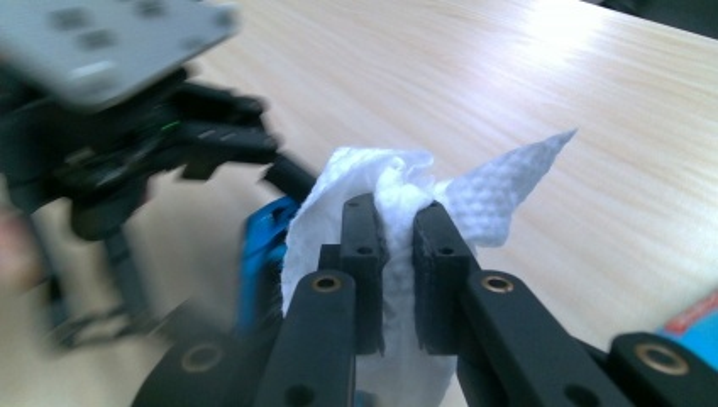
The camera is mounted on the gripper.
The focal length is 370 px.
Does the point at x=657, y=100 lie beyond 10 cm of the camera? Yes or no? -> Yes
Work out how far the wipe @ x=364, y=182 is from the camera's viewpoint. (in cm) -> 10 cm
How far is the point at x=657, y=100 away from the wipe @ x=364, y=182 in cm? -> 30 cm
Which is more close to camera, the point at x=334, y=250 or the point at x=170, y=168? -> The point at x=334, y=250
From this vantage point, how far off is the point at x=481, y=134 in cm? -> 27 cm
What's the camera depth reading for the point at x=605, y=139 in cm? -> 26 cm
